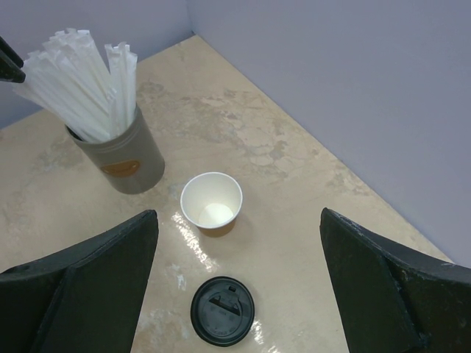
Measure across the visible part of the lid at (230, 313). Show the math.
Real size ≈ 9.0 cm
Opposite edges: (192, 301), (252, 321)
Size in pixels = √((252 − 192)² + (321 − 301)²) = 63 px
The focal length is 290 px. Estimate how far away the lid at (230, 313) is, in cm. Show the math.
Depth = focal length × real size ÷ size in pixels = 290 × 9.0 ÷ 63 = 41.4 cm
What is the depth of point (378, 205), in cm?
50.3
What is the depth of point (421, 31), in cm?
31.3
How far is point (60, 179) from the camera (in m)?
0.54
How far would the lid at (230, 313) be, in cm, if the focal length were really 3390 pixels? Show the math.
Depth = focal length × real size ÷ size in pixels = 3390 × 9.0 ÷ 63 = 484.3 cm
